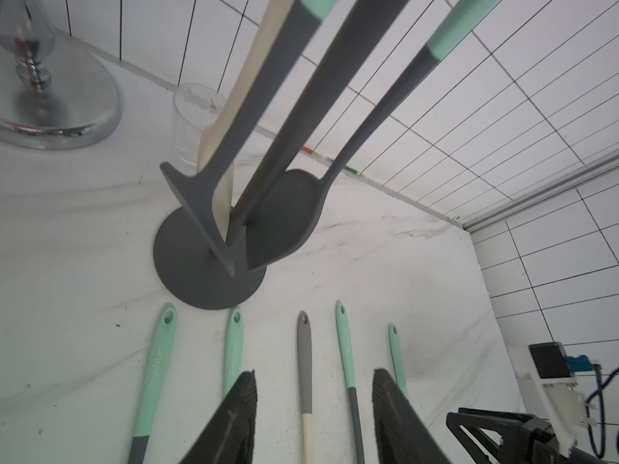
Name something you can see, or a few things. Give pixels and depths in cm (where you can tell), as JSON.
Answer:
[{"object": "grey spatula", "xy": [196, 192]}, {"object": "cream spatula", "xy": [237, 91]}, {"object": "grey spoon-shaped utensil", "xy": [285, 217], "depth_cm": 23.4}]

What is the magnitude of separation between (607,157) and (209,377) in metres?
0.87

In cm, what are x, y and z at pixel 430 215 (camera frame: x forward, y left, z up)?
(69.3, -32.1, 4.2)

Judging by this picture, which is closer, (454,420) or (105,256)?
(105,256)

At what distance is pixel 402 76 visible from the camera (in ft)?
0.46

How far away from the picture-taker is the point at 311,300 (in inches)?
15.24

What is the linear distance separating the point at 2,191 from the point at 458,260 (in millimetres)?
821

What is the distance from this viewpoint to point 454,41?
120 mm

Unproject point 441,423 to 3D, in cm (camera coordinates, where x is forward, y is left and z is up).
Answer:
(44.1, -22.4, -30.5)

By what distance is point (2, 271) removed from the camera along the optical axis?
223 millimetres

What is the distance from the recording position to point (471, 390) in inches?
20.43

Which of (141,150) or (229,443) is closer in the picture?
(229,443)

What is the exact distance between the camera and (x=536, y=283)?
650 millimetres

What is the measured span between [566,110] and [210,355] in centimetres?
69.8

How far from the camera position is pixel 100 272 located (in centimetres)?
25.9

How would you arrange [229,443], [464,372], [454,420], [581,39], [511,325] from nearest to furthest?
[229,443] → [454,420] → [581,39] → [464,372] → [511,325]

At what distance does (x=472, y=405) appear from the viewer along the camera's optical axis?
19.73 inches

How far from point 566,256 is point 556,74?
410 millimetres
